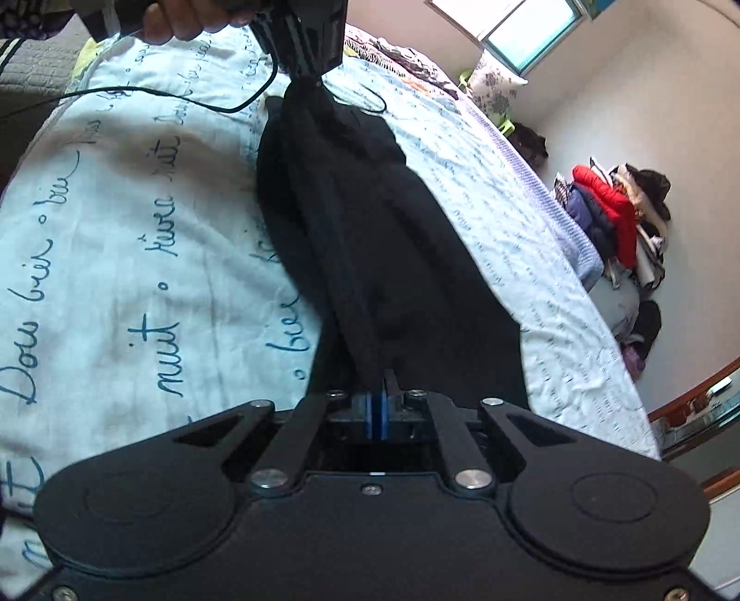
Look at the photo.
Estimate the distance between the camera and the surface at (184, 57).
about 0.26 m
The surface at (177, 75) — depth?
about 0.24 m
Checking: how far is the surface at (558, 39) from my camera right now?
about 1.96 m
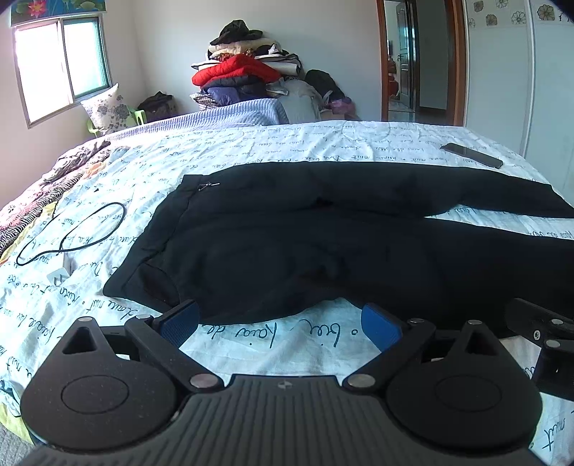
Estimate the distance between the camera and the surface at (485, 307).
about 0.21 m
The surface at (295, 372) — depth?
about 0.20 m
Checking: how far is the surface at (266, 36) from my camera right now?
about 2.08 m
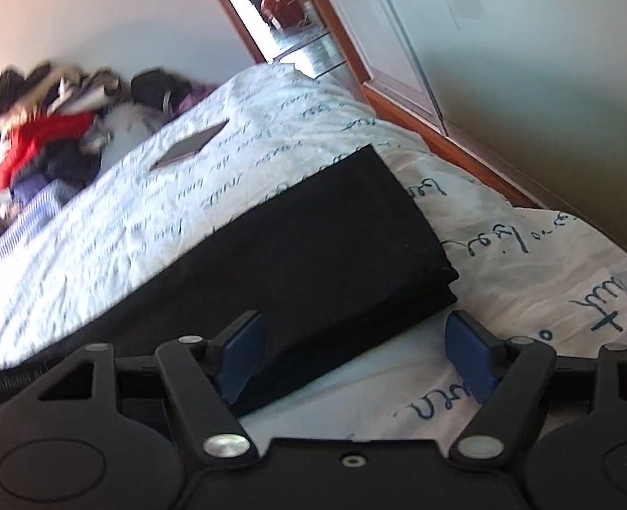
Estimate the distance between the camera and the surface at (16, 105).
about 1.93 m
The surface at (354, 0) — depth?
about 1.10 m
Checking: how far is the surface at (374, 259) from my camera right now?
about 0.18 m
